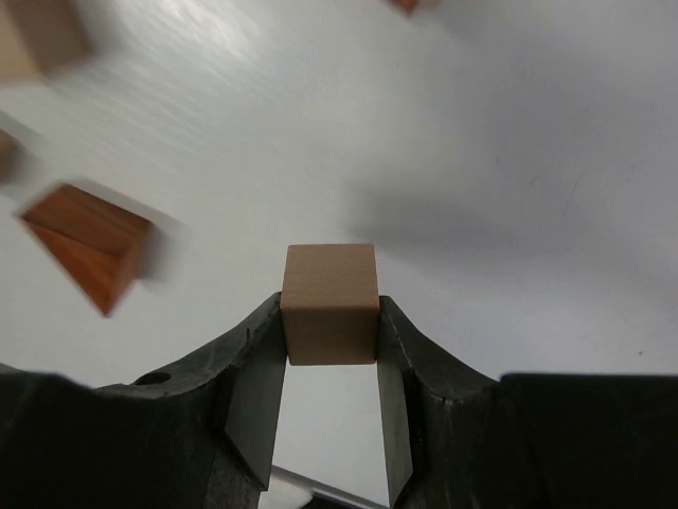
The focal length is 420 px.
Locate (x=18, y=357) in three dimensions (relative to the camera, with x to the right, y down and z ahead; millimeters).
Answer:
(-216, 69, 270)

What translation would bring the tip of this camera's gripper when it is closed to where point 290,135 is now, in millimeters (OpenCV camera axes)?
(-17, -65, 15)

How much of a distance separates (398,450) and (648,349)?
0.21 m

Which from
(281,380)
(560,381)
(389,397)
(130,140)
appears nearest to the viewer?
(560,381)

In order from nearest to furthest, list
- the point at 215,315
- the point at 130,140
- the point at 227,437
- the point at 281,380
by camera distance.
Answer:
the point at 227,437 → the point at 281,380 → the point at 130,140 → the point at 215,315

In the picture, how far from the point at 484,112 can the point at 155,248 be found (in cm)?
16.3

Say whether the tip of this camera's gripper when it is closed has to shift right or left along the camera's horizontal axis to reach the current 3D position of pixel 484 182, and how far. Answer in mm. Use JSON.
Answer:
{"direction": "right", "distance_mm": 62}

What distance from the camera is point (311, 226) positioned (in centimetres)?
19.0

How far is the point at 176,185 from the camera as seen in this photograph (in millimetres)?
183

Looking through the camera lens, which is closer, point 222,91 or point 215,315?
point 222,91

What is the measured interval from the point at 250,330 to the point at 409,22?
111 millimetres

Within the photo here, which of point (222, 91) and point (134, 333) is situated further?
point (134, 333)

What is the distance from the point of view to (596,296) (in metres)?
0.20

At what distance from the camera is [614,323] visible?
0.694 ft

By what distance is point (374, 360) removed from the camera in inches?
5.60

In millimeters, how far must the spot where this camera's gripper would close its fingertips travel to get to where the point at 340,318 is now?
20

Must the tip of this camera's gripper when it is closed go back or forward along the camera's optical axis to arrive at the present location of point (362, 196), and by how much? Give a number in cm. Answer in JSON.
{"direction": "forward", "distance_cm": 3.0}

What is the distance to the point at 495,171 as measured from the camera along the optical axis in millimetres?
167

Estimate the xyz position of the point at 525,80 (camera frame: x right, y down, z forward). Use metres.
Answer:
(0.063, -0.061, 0.146)

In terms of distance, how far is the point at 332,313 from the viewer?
0.13m

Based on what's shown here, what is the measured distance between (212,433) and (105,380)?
260 millimetres

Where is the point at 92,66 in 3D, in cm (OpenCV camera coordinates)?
(-9.5, -7.0, 15.4)

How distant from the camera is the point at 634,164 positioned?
0.16 metres

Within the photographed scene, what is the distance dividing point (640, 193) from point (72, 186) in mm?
245

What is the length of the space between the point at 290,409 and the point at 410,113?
211 mm

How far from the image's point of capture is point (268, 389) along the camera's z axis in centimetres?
10.9

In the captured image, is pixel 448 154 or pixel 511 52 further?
pixel 448 154
